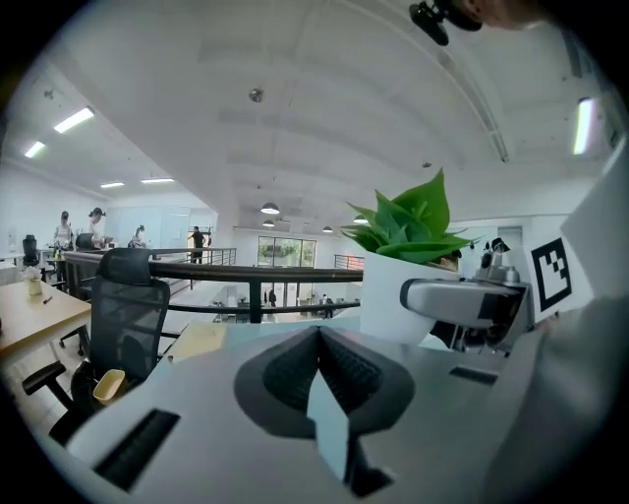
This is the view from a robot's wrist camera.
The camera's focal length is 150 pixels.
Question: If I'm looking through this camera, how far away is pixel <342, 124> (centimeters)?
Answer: 250 centimeters, roughly.

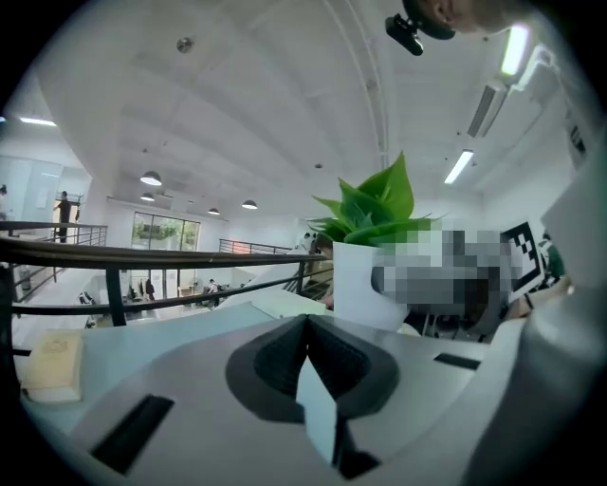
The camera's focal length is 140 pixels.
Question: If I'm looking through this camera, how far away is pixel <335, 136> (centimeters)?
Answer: 285 centimeters, roughly.

